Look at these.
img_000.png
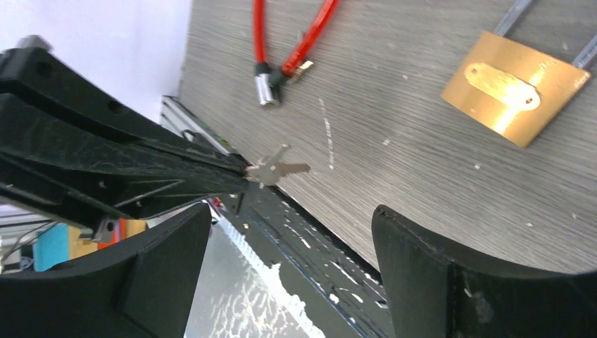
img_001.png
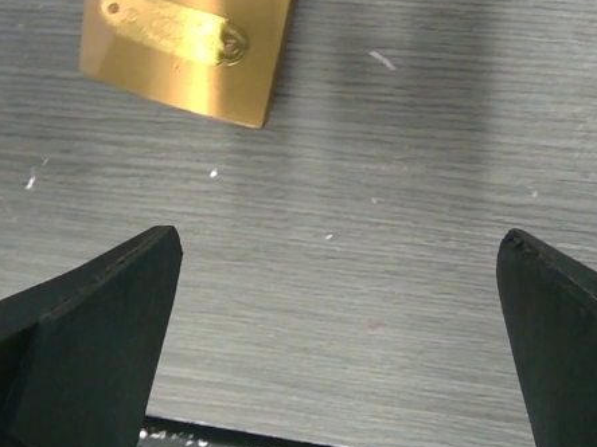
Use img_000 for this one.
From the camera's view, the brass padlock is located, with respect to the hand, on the right.
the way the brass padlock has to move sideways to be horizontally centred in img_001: right.
